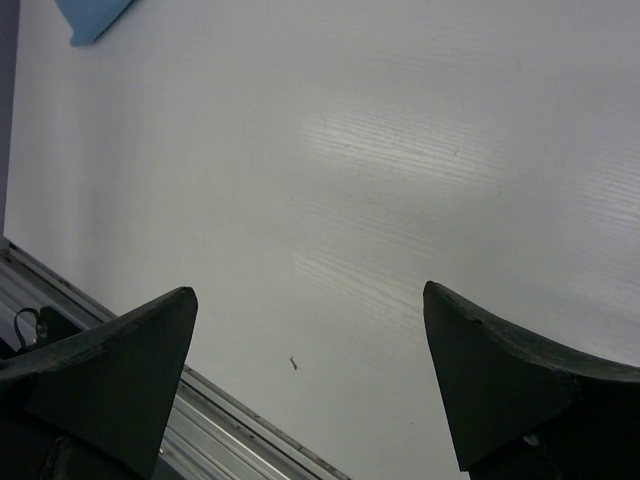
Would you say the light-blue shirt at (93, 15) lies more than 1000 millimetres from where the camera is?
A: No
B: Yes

A

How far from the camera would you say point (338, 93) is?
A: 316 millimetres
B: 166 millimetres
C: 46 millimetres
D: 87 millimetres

A

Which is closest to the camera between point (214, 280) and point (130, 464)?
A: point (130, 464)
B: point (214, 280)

A

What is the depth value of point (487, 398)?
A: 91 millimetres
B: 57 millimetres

A

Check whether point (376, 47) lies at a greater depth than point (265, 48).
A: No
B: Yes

A

